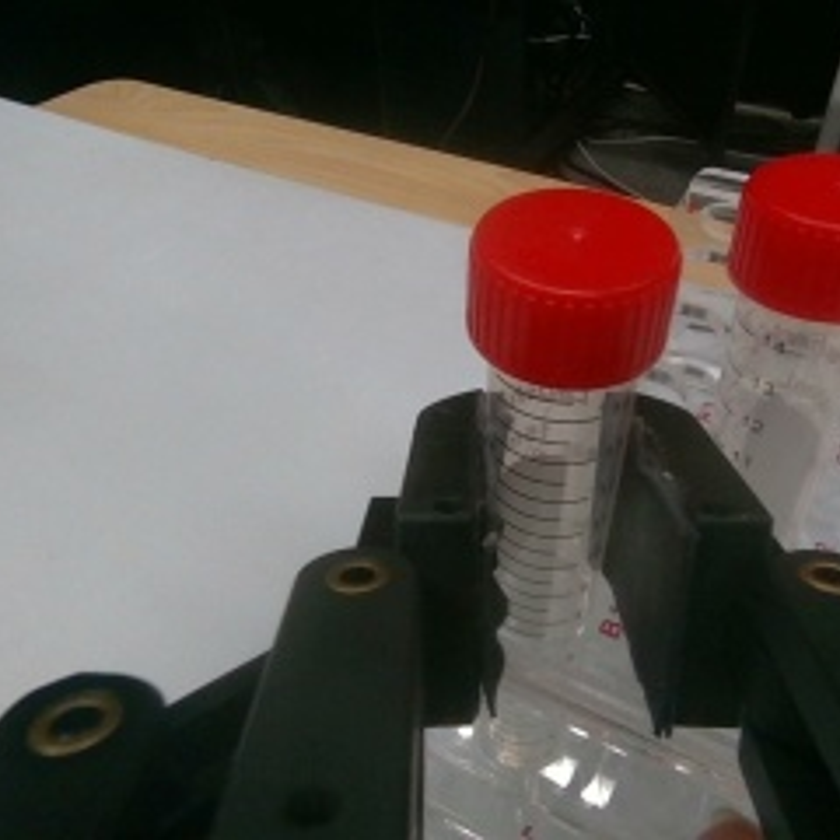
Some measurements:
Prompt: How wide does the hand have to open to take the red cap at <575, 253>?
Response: It's about 1.6 cm across.

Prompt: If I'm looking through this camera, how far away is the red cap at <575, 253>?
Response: Roughly 6.0 cm.

